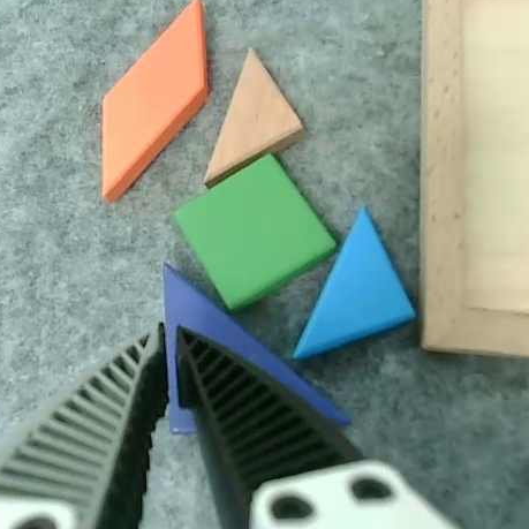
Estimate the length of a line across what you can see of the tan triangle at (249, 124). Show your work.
Physical size ~ 2.4 cm
Edge pixels: (224, 116), (295, 140)
Apparent size = sqrt((295 - 224)**2 + (140 - 116)**2) = 75 px
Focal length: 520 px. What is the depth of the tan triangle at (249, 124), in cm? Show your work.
Distance from the camera = focal length * physical size / apparent size = 520 * 2.4 / 75 = 16.6 cm
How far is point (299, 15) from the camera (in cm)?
17.4
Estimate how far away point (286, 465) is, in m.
0.080
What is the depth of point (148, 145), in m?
0.164
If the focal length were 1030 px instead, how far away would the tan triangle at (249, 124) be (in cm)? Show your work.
Distance from the camera = focal length * physical size / apparent size = 1030 * 2.4 / 75 = 33.0 cm
